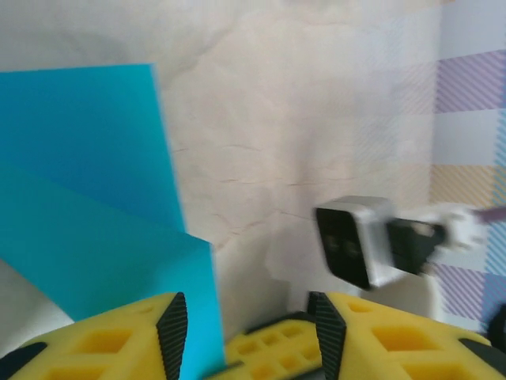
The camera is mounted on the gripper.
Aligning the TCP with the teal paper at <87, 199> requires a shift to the left.
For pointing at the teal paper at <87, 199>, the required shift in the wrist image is up.
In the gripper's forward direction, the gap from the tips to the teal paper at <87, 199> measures 2cm.
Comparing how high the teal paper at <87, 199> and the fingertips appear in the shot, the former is higher.
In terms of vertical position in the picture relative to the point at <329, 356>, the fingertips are further up.
